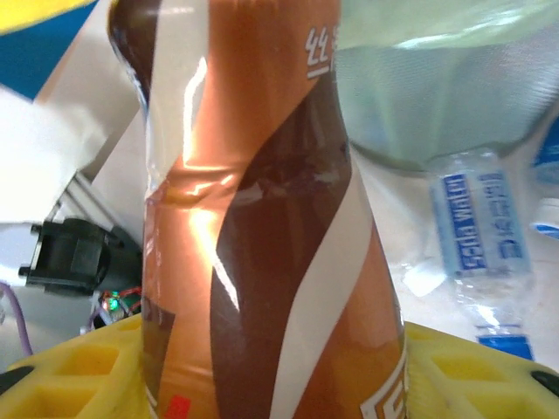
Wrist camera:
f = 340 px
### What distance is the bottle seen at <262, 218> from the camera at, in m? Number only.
0.050

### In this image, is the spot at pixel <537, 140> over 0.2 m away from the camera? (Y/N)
Y

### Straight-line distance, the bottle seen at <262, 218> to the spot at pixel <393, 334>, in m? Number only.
0.031

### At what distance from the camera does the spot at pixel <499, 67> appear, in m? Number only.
0.197

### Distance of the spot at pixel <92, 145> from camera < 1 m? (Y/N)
Y

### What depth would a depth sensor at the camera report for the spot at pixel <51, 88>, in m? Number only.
0.591

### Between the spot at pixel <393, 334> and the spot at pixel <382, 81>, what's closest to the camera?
spot at pixel <393, 334>

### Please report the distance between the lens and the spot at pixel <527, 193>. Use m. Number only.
0.290

